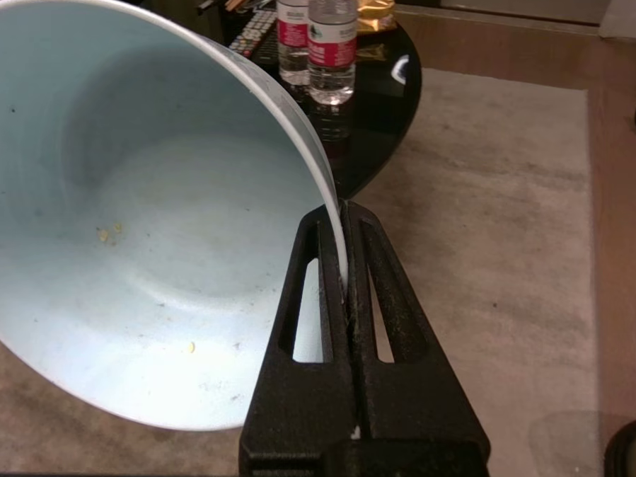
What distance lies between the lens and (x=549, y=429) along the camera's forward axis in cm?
78.5

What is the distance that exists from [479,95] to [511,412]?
1.03 m

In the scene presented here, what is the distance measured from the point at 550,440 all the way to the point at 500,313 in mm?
255

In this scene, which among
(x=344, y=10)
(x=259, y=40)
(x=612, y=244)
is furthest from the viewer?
(x=612, y=244)

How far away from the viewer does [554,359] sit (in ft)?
2.85

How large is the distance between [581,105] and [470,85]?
0.34m

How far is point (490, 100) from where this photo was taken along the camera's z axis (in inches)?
57.37

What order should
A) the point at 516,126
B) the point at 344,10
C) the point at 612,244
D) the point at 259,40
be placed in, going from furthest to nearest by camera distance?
the point at 516,126 > the point at 612,244 > the point at 259,40 > the point at 344,10

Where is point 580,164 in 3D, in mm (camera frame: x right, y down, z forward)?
(707, -200, 1246)

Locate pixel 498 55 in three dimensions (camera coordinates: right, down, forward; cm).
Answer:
(64.6, -65.8, 164.8)

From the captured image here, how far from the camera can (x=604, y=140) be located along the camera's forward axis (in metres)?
1.31

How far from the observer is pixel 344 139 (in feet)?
2.05

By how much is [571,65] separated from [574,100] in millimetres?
225

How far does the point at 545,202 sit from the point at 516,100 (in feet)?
1.50

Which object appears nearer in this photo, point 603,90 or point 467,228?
point 467,228

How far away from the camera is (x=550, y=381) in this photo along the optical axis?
840mm

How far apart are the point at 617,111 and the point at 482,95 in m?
0.40

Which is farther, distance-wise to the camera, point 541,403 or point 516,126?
point 516,126

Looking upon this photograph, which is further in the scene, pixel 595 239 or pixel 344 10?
pixel 595 239

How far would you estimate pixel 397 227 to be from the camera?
43.63 inches

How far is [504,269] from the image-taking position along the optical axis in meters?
1.02

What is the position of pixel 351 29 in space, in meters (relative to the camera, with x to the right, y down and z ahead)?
(0.043, -0.273, 0.594)

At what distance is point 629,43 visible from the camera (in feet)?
5.52
